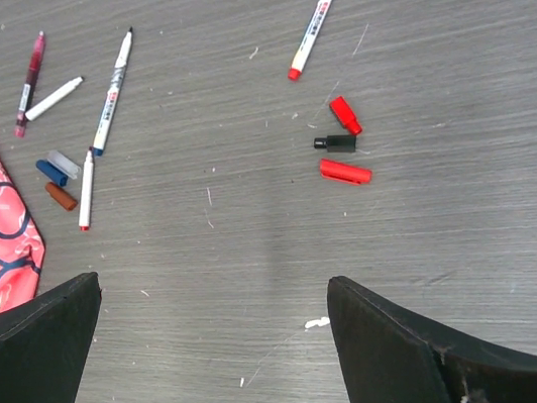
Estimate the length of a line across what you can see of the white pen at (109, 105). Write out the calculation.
Physical size ≈ 13.4 cm
Opposite edges: (96, 155), (131, 27)
Apparent size = √((131 - 96)² + (155 - 27)²) = 133 px
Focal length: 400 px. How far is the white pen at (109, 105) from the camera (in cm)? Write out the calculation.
Depth = focal length × physical size / apparent size = 400 × 13.4 / 133 = 40.3 cm
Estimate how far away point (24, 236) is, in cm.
42.5
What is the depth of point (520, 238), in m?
0.29
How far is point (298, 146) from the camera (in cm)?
34.5
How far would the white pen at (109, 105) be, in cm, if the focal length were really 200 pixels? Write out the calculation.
Depth = focal length × physical size / apparent size = 200 × 13.4 / 133 = 20.2 cm
